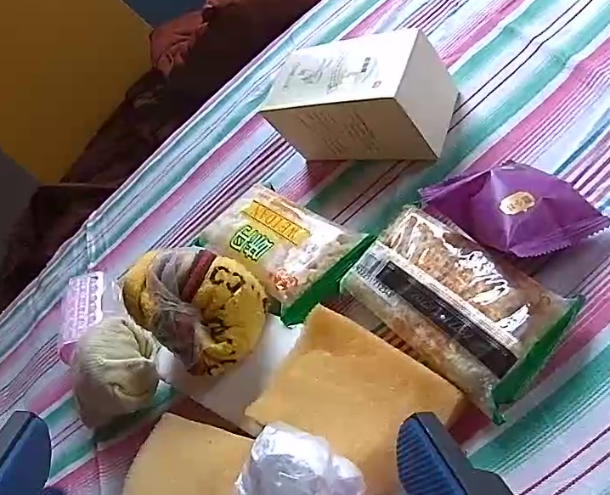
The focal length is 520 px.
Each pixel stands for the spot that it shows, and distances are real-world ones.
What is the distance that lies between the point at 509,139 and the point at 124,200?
1.114 ft

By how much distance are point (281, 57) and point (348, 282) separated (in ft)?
0.832

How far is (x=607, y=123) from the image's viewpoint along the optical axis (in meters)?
0.217

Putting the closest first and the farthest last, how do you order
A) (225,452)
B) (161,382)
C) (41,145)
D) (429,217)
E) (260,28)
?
(225,452), (429,217), (161,382), (260,28), (41,145)

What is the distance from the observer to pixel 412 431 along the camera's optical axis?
0.111m

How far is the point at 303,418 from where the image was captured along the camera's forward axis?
19.5cm

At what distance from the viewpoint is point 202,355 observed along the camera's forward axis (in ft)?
0.754

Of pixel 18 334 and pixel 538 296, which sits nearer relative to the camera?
pixel 538 296

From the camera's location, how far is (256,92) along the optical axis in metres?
0.414

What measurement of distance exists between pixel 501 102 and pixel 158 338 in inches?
8.52

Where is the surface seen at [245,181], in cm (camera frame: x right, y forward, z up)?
(-4.1, 36.2, 4.6)

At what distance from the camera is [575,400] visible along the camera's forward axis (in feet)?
0.555

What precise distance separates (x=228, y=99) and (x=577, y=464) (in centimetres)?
38.2

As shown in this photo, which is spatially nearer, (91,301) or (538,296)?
(538,296)

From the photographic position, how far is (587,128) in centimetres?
22.4

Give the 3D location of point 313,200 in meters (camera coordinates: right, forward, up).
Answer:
(0.005, 0.312, 0.028)

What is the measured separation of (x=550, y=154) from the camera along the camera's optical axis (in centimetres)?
23.0
